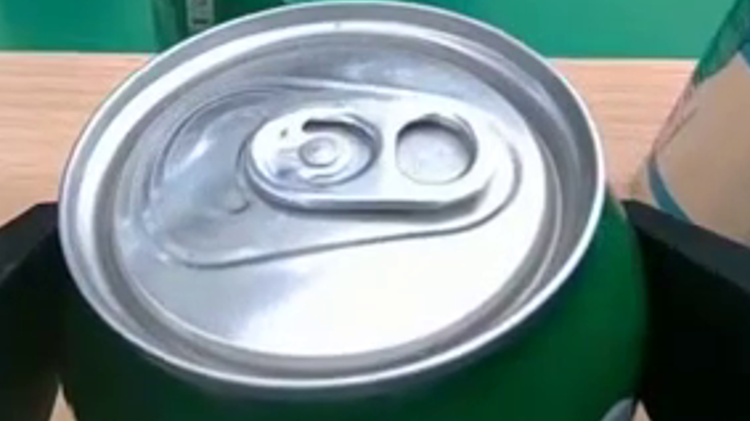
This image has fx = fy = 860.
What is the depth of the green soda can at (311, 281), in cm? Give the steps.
True size ≈ 5.7 cm
Edges: (70, 281), (642, 281)
Size in pixels = 642 - 70 = 572 px
Depth = focal length · true size / size in pixels = 860 · 5.7 / 572 = 8.6 cm
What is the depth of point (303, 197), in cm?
8.6
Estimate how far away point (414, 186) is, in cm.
8.6
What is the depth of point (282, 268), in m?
0.082
